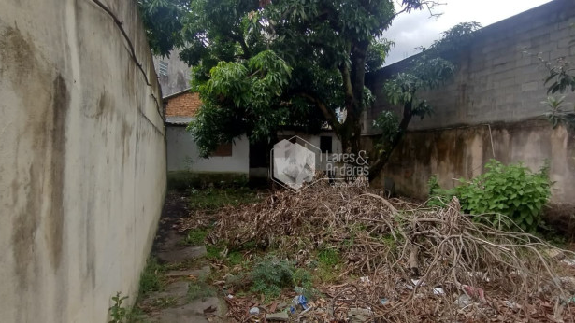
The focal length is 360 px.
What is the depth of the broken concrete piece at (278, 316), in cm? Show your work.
Edges: (265, 316), (289, 316)
True span ≈ 19.1 cm
Span in pixels = 289 - 265 = 24 px
Distance = focal length × true span / span in pixels = 360 × 19.1 / 24 = 286.5 cm
